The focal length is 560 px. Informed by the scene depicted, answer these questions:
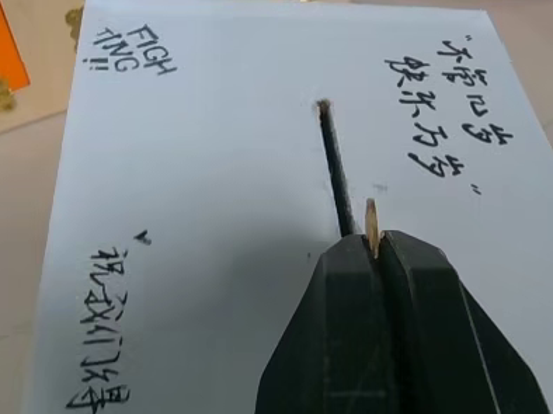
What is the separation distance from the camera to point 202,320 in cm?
10.4

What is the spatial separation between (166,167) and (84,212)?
0.019 meters

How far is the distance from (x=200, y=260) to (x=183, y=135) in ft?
0.108

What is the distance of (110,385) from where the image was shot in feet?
0.316

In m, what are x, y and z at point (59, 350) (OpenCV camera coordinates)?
(-0.038, 0.025, 0.099)

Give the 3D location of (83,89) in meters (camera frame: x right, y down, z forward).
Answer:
(-0.046, -0.028, 0.136)

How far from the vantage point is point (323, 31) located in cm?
15.8

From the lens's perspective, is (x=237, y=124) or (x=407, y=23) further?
(x=407, y=23)

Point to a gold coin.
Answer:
(372, 221)

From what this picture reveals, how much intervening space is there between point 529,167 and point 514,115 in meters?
0.018

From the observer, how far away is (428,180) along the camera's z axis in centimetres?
12.8

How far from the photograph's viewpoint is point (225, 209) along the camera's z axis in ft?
0.387

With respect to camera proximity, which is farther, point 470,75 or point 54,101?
point 54,101

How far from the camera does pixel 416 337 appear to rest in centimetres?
6.6

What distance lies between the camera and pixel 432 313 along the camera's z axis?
6.8 centimetres

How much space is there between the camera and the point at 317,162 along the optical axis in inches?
5.02

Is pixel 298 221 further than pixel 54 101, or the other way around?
pixel 54 101
